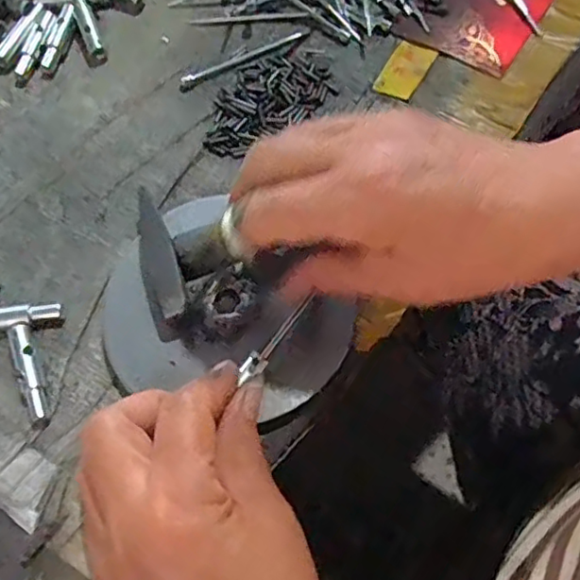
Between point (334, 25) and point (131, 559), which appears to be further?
point (334, 25)

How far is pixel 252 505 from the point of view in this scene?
0.242 m

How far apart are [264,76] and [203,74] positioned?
0.138 ft

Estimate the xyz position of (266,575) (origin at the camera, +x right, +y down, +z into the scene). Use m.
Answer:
(-0.009, 0.106, 0.228)

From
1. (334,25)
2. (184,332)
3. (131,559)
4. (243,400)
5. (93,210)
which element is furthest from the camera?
(334,25)

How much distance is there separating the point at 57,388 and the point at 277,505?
0.133 m

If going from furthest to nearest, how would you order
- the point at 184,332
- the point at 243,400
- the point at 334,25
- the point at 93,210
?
the point at 334,25 → the point at 93,210 → the point at 184,332 → the point at 243,400

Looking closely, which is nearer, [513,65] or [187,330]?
[187,330]

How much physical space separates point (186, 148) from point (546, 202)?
214 mm

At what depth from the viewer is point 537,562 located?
349mm

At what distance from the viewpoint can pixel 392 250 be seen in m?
0.240

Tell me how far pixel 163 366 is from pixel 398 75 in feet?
0.744

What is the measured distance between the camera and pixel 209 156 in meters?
0.363

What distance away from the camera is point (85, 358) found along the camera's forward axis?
0.317m

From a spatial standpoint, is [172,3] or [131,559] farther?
[172,3]

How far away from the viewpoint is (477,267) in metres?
0.245

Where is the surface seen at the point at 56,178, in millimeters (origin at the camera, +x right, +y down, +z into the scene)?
(-139, -66, 365)

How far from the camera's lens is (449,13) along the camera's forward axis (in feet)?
1.310

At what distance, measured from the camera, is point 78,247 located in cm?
34.5

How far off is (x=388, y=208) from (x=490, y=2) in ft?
0.815

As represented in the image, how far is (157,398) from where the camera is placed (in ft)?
0.881

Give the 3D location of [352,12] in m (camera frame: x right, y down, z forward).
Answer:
(0.041, -0.180, 0.400)

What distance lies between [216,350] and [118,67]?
0.699 feet
